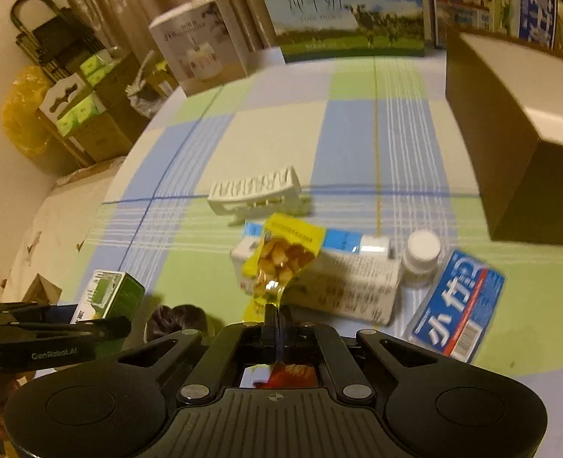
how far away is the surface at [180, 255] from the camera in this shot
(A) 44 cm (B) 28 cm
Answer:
B
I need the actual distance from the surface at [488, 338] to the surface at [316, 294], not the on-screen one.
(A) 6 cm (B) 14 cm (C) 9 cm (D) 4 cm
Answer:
B
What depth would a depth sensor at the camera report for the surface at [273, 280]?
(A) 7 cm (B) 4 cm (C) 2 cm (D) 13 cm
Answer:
D
